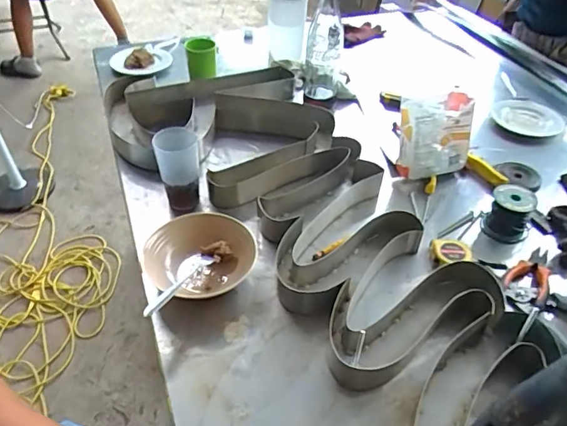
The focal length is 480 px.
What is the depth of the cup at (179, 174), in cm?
82.6
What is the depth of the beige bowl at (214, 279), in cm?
72.9
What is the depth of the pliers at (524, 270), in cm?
74.8
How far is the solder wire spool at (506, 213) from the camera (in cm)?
83.4
